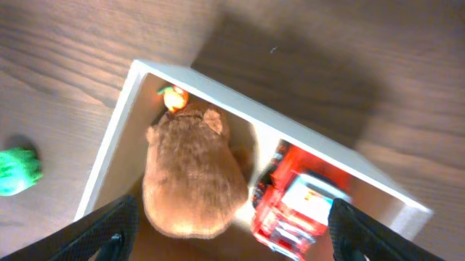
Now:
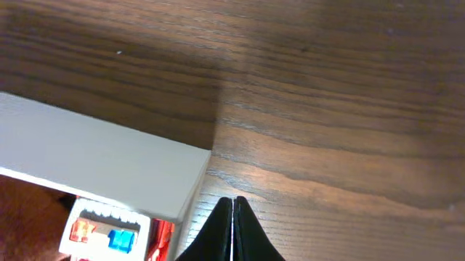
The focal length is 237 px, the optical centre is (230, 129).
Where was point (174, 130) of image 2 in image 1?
[305, 111]
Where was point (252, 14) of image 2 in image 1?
[378, 23]
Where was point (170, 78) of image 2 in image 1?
[306, 71]
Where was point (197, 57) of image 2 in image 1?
[329, 56]
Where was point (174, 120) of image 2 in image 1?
[306, 103]
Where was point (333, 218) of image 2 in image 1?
[423, 185]
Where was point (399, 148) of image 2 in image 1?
out of view
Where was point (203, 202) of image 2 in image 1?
hidden
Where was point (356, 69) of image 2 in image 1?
[463, 68]
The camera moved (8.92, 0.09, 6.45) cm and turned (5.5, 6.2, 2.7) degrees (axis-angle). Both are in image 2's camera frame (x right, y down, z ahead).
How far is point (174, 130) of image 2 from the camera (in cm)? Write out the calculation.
Match in image 1: (305, 111)
Lens distortion: small
With the camera's turn undone = (305, 111) rotated by (-5.5, -6.2, -2.7) degrees = (277, 131)
Parallax in x = 277 − 174 = 103 px
Pixels from centre = 277 − 230 = 47 px
Depth = (focal length × move right − pixels from centre × move ahead) / parallax = (237 × 8.92 − 47 × 6.45) / 103 = (2114.04 − 303.15) / 103 = 1810.89 / 103 = 17.6 cm
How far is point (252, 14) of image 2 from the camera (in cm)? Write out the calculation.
Match in image 1: (378, 23)
Lens distortion: small
With the camera's turn undone = (378, 23) rotated by (-5.5, -6.2, -2.7) degrees = (336, 49)
Parallax in x = 336 − 252 = 84 px
Pixels from centre = 336 − 230 = 106 px
Depth = (focal length × move right − pixels from centre × move ahead) / parallax = (237 × 8.92 − 106 × 6.45) / 84 = (2114.04 − 683.7) / 84 = 1430.34 / 84 = 17.0 cm
